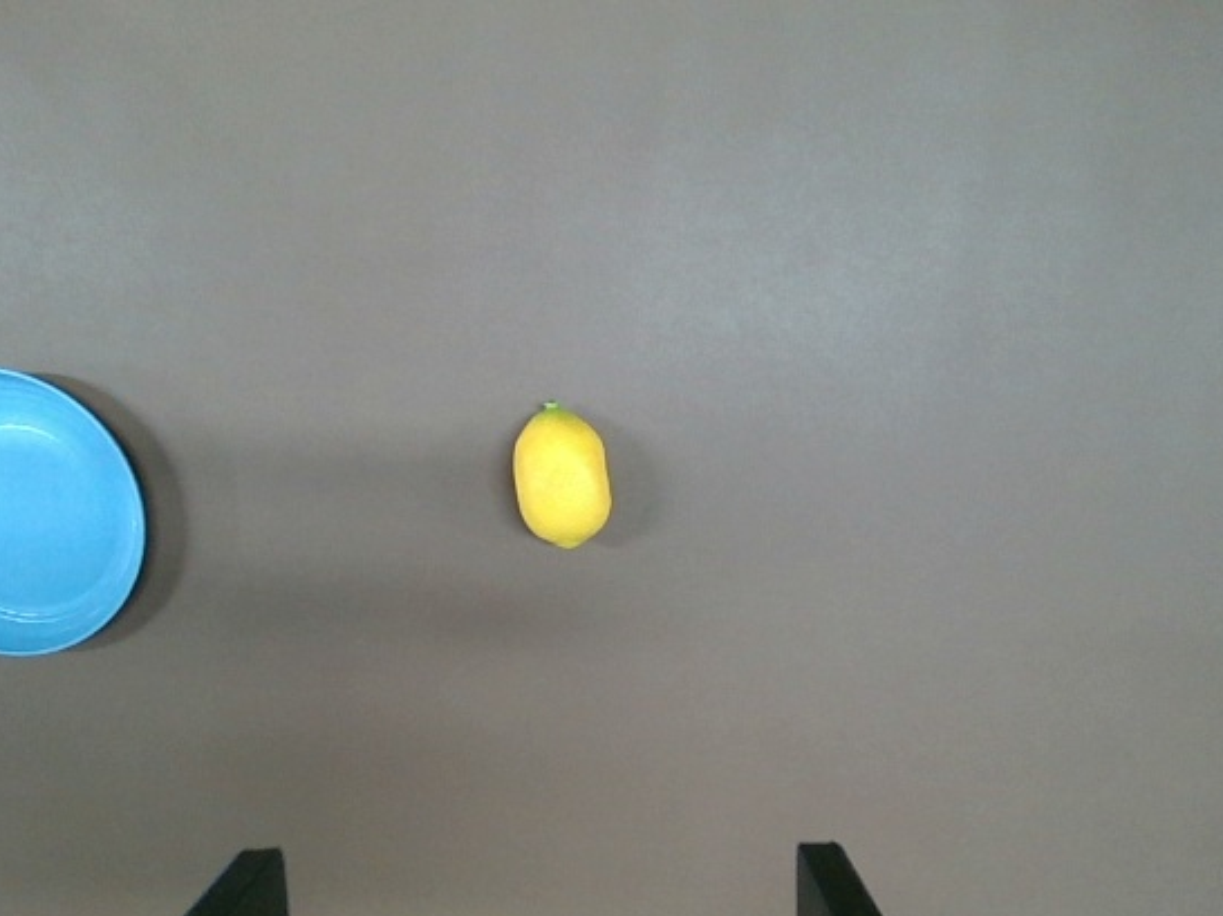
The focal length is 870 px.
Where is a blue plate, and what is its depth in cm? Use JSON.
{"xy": [10, 505], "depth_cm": 59.7}
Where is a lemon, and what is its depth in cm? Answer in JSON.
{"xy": [558, 460], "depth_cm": 53.4}
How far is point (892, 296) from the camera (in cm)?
55.9
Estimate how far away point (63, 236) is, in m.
0.57
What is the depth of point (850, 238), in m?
0.55
